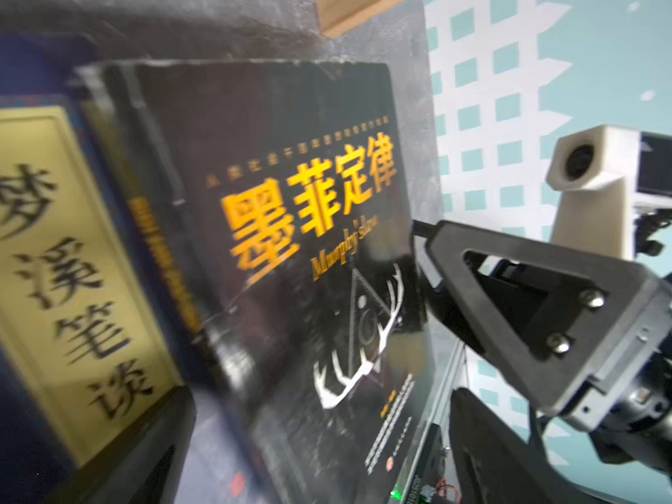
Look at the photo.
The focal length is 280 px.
Estimate how far from the lens pixel column 495, row 422 is. I need it in inches.
=> Estimated at 2.9 inches.
I want to know how far pixel column 101, row 335 is from the camera. I need it in inches.
=> That's 2.9 inches.
Which one's nearer, pixel column 526, row 142 or pixel column 212, row 182?
=> Pixel column 212, row 182 is in front.
Distance between pixel column 144, row 379 and pixel column 101, row 335 please
I need it in inches.
=> Best guess: 0.7 inches.
